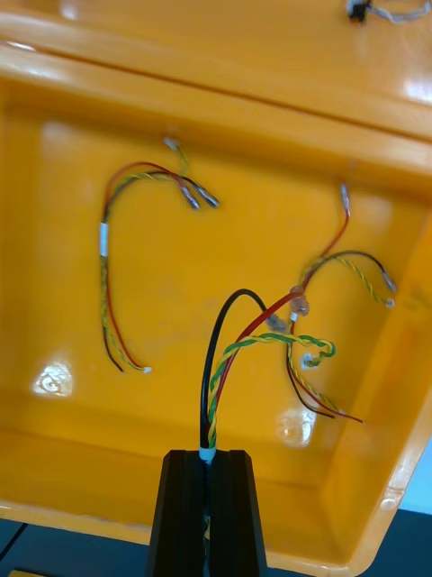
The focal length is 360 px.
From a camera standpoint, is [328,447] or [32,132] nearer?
[32,132]

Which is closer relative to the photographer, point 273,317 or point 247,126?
point 247,126

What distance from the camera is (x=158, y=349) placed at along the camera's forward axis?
28.6 centimetres

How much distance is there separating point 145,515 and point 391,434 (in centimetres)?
19.2

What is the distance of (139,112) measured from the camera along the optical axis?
0.613ft

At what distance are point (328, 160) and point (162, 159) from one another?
0.11 metres

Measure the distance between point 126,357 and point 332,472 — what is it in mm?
208

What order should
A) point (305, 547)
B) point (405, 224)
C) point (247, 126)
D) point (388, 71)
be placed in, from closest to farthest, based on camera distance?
point (247, 126), point (388, 71), point (405, 224), point (305, 547)

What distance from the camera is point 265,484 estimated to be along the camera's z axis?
0.32 m

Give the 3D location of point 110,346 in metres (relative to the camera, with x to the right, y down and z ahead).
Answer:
(-0.079, 0.047, 0.286)

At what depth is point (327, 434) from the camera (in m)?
0.31

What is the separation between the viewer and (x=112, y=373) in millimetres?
293

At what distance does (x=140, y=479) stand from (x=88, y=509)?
0.05m

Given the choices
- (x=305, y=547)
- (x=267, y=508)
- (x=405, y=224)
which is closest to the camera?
(x=405, y=224)

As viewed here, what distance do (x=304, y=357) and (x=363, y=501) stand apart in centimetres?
11.3

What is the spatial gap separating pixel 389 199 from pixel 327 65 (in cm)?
9.8

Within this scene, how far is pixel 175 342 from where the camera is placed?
0.930 ft

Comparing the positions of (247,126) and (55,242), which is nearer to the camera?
(247,126)

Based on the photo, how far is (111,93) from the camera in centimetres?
17.4

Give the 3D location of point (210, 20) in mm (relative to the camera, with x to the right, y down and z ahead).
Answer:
(1, -166, 218)

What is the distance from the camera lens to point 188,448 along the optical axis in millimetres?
315

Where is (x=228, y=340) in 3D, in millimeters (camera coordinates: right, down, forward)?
(16, 41, 282)

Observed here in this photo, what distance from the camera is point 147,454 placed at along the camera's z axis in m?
0.32
